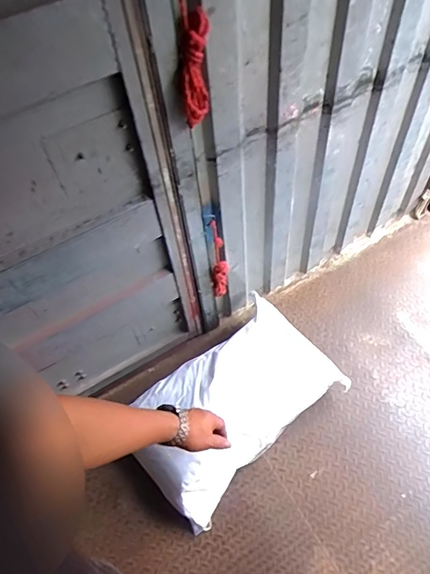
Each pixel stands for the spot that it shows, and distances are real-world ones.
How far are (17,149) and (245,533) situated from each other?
1.218 meters

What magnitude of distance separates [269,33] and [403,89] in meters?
0.539

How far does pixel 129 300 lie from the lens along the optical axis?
4.292 ft

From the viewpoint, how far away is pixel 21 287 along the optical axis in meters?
1.030

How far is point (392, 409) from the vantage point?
146.4 cm

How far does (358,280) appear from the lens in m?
1.721

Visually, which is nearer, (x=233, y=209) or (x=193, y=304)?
(x=233, y=209)

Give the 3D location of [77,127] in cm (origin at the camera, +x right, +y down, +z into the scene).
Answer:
(-27.0, -31.4, 84.3)

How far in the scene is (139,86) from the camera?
802 millimetres

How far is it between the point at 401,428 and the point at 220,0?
1341 mm

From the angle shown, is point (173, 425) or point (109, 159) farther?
point (109, 159)

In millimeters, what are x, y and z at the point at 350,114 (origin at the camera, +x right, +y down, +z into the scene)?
(377, -479, 1193)

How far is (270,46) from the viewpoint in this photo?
0.907m

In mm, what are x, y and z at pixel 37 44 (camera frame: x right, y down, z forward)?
(-264, -359, 636)

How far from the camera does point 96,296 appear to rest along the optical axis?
123.3 cm

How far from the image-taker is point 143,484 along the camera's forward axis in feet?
4.466

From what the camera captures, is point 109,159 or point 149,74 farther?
point 109,159

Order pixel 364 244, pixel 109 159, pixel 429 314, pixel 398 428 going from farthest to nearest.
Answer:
pixel 364 244 > pixel 429 314 > pixel 398 428 > pixel 109 159

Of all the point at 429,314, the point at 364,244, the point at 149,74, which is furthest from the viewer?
the point at 364,244

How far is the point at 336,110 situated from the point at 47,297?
35.44 inches

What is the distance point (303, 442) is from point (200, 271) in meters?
0.667

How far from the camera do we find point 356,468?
1.382 metres

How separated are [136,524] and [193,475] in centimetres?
25.2
